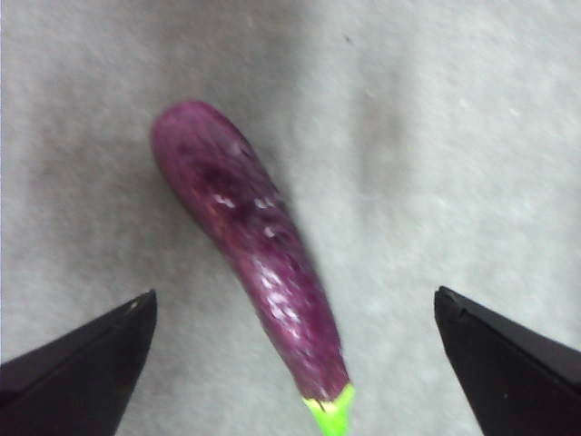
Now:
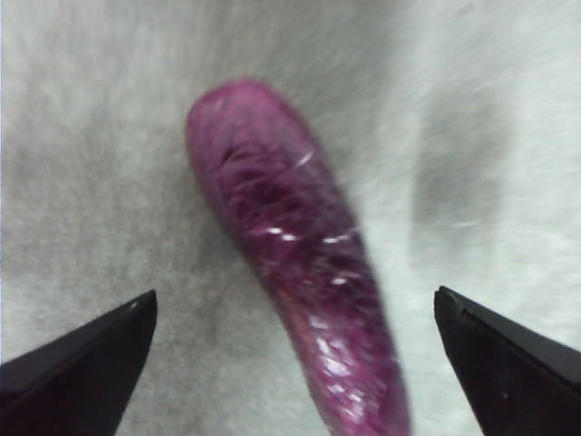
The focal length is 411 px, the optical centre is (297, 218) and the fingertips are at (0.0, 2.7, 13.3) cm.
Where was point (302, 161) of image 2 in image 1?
[237, 151]
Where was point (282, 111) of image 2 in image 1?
[219, 118]
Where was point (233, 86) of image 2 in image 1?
[182, 105]
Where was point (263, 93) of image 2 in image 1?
[204, 107]
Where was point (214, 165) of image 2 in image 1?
[176, 165]
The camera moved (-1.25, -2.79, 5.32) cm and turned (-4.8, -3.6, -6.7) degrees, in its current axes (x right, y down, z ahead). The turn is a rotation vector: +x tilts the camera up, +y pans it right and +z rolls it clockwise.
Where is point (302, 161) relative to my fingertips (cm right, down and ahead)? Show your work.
Same point in image 1: (237, 151)
Lens distortion: small
With the camera's turn undone = (237, 151) rotated by (4.8, 3.6, 6.7) degrees = (273, 111)
Shift in y = 111 − 161 = -50 px
Pixels from centre = 111 − 218 = -107 px
Depth = (focal length × move down − pixels from centre × move ahead) ÷ shift = (411 × (-2.79) − (-107) × 5.32) ÷ (-50) = (-1146.69 − (-569.24)) ÷ (-50) = -577.45 ÷ (-50) = 11.5 cm
Right of the camera = (x − centre x) × depth ÷ focal length = (302 − 297) × 11.5 ÷ 411 = 0.1 cm
Down from the camera = (y − centre y) × depth ÷ focal length = (161 − 218) × 11.5 ÷ 411 = -1.6 cm
Offset = (right, down, depth) − fingertips = (0.1, -1.6, 11.5) − (0.0, 2.7, 13.3) = (0.1, -4.3, -1.8) cm
Is that point where the fingertips would close? no
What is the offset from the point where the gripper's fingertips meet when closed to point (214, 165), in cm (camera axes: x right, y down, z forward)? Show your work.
Same point in image 1: (176, 165)
Lens distortion: small
With the camera's turn undone = (176, 165) rotated by (4.8, 3.6, 6.7) degrees = (211, 118)
Shift in y = 118 − 165 = -47 px
Pixels from centre = 118 − 218 = -100 px
Depth = (focal length × move down − pixels from centre × move ahead) ÷ shift = (411 × (-2.79) − (-100) × 5.32) ÷ (-47) = (-1146.69 − (-532)) ÷ (-47) = -614.69 ÷ (-47) = 13.1 cm
Right of the camera = (x − centre x) × depth ÷ focal length = (214 − 297) × 13.1 ÷ 411 = -2.6 cm
Down from the camera = (y − centre y) × depth ÷ focal length = (165 − 218) × 13.1 ÷ 411 = -1.7 cm
Offset = (right, down, depth) − fingertips = (-2.6, -1.7, 13.1) − (0.0, 2.7, 13.3) = (-2.6, -4.4, -0.2) cm
Is that point where the fingertips would close? no
